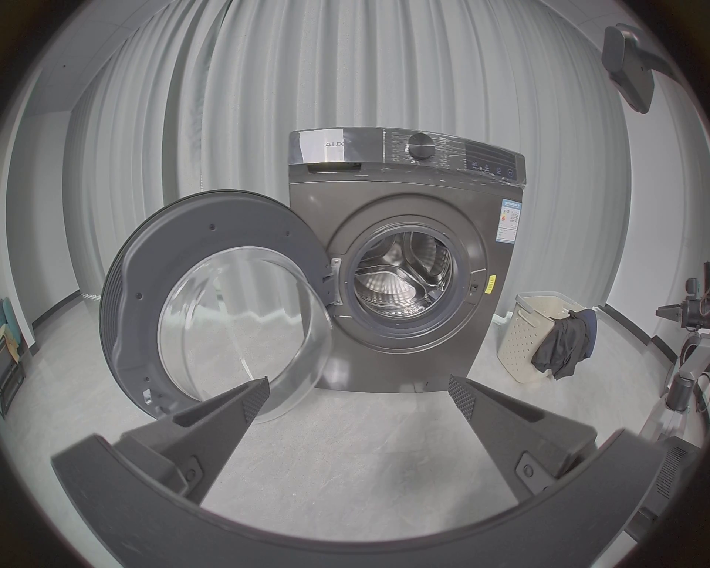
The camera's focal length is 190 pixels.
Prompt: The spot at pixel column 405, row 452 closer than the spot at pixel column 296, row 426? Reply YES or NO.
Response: YES

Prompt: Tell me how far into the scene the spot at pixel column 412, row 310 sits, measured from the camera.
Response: 65.1 centimeters

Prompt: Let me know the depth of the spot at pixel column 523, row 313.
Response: 65.4 centimeters

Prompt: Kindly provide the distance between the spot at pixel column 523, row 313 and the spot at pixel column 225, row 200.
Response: 102.6 centimeters

